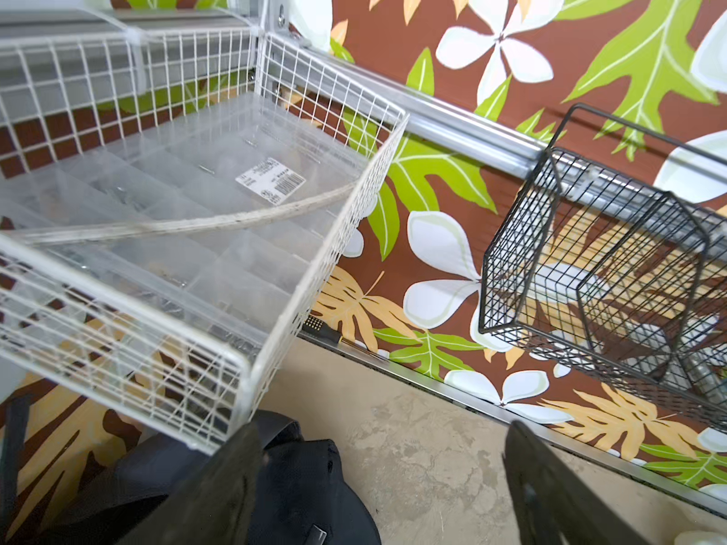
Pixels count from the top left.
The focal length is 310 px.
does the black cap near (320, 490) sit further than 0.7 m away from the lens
no

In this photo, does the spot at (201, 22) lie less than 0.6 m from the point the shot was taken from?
yes

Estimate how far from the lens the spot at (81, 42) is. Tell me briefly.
Depth: 0.162 m.

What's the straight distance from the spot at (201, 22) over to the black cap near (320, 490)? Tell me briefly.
Roughly 0.399 m.

